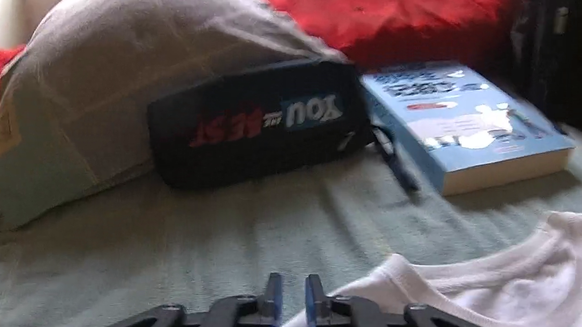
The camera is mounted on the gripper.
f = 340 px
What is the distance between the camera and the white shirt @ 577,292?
177 mm or so.
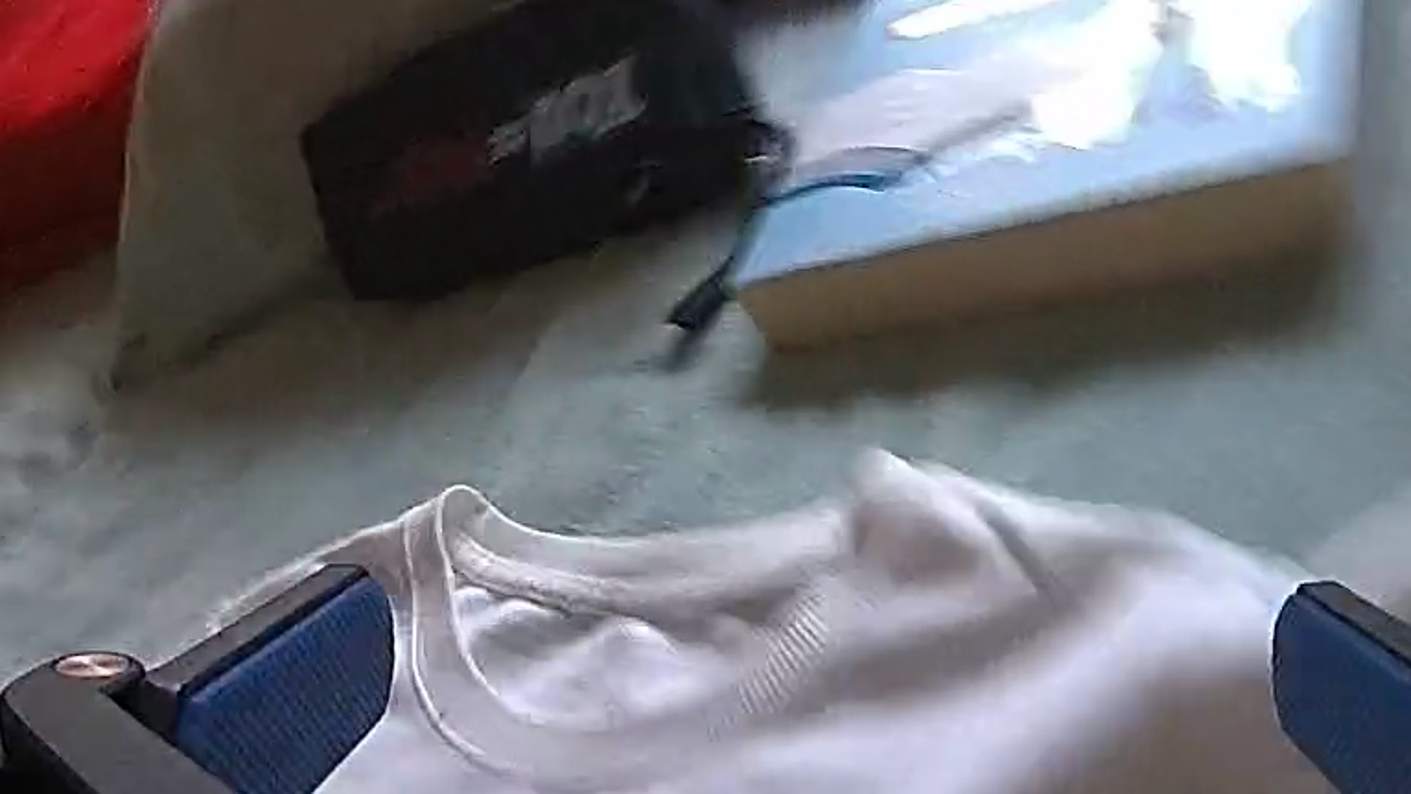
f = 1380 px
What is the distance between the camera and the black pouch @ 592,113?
495 mm or so.
